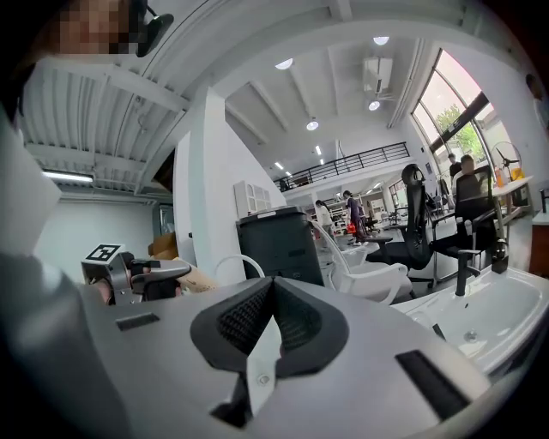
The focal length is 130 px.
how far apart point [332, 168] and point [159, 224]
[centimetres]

About 617.3 cm.

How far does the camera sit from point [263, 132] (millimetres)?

About 5450 mm.

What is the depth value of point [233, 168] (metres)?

About 2.399 m.

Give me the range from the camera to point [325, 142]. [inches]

About 202.7 in.

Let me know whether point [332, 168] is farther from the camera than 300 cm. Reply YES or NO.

YES.

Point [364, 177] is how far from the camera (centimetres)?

About 450.3 cm.

